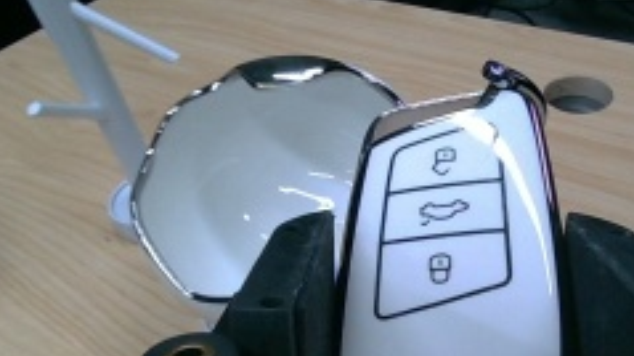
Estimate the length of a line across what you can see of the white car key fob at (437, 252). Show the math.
True size ~ 3.8 cm
Edges: (346, 252), (558, 252)
Apparent size = 558 - 346 = 212 px
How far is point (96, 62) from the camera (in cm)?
30.1
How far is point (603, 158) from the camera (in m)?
0.369
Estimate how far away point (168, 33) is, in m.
0.563
